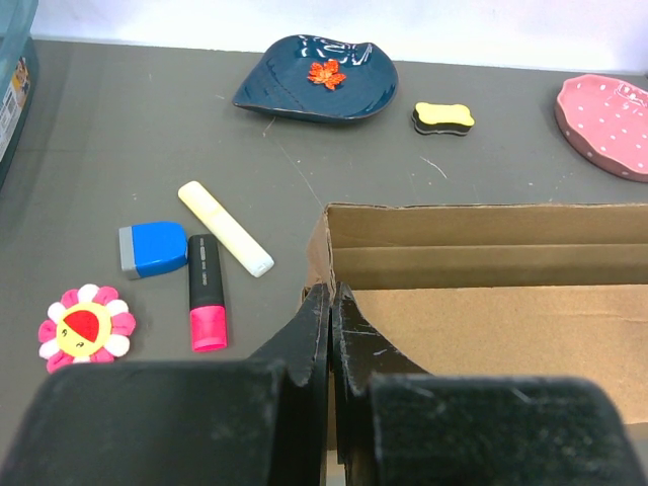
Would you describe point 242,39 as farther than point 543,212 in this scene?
Yes

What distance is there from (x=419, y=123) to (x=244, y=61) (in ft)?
0.784

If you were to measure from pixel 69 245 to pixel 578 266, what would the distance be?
1.248ft

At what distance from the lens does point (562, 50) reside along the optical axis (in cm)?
62.2

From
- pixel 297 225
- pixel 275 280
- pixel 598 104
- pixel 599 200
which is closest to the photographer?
pixel 275 280

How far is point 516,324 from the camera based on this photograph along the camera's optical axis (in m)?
0.168

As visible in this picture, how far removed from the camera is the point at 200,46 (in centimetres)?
51.7

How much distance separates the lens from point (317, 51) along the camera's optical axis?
19.80 inches

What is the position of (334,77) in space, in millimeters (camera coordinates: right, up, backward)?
(7, 209, -496)

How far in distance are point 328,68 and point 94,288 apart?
0.371m

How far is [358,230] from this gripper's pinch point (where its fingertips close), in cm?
2.8

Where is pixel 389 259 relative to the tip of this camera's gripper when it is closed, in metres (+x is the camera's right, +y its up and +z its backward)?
(0.026, 0.012, -0.026)

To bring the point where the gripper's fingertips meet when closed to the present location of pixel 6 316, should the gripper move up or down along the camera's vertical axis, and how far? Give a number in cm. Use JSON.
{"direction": "down", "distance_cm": 3.7}

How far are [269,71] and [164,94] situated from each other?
0.125 meters

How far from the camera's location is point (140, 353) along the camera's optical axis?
306mm

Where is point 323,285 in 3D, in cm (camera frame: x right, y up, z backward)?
(-0.2, -1.4, -13.9)

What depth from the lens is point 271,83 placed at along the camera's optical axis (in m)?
0.467

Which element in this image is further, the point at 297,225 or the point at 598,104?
the point at 598,104

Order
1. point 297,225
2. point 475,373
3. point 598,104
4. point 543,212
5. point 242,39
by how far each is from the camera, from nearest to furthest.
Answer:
point 475,373
point 543,212
point 297,225
point 242,39
point 598,104

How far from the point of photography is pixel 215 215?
1.198ft

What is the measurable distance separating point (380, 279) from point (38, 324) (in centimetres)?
28.2

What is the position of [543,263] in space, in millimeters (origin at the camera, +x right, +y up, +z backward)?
(100, -9, -184)

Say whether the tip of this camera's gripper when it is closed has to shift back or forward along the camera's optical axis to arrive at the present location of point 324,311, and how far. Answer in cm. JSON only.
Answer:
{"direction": "back", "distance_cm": 3.4}

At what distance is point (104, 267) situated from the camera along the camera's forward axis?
0.337 metres

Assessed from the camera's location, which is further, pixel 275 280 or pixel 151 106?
pixel 151 106

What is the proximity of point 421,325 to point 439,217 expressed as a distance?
0.149ft

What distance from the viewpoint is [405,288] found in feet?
0.618
